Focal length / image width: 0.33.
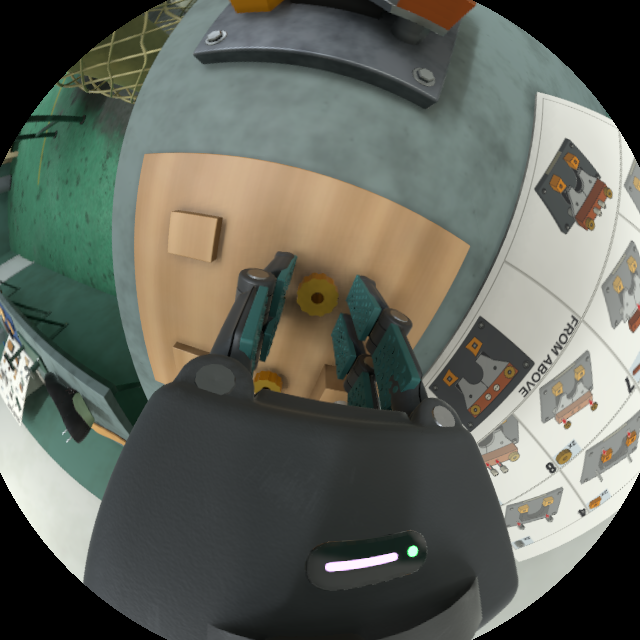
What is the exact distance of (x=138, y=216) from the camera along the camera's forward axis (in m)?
0.115

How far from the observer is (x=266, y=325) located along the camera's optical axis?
112 mm

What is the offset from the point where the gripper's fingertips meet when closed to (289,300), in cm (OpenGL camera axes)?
(-2.0, 0.9, -3.0)

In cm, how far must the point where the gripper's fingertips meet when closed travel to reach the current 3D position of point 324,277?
2.4

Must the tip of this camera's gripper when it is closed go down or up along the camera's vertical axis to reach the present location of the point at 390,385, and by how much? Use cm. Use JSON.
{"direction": "down", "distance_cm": 2.8}

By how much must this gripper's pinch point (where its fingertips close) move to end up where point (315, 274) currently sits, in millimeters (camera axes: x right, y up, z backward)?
(0, 25, -11)

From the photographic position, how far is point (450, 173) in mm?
108

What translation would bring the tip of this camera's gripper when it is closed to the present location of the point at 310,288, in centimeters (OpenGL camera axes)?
(-0.3, 1.5, -0.8)

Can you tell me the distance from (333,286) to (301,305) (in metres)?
0.025

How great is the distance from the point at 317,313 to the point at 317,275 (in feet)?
0.085

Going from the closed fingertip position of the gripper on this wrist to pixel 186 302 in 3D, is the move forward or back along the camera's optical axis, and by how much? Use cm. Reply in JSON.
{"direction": "forward", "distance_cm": 2.8}

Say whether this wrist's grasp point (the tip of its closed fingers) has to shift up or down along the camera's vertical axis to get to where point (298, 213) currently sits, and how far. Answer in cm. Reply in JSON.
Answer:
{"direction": "up", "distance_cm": 6.3}

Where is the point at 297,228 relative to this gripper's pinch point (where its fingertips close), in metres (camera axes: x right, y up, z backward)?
(-0.012, 0.055, -0.002)

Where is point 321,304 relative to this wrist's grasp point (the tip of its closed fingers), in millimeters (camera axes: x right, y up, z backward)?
(4, 5, -14)

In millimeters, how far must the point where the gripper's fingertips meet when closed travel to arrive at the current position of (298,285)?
33

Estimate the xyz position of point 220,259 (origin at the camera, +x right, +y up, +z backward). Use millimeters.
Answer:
(-73, 44, -140)

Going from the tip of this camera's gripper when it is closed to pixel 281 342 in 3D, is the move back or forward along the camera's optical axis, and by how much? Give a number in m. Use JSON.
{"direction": "forward", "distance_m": 0.050}

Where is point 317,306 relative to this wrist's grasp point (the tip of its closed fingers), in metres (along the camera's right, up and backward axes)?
(0.001, 0.004, -0.015)

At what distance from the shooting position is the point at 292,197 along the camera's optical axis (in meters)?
0.120

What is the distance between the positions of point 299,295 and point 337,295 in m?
0.025
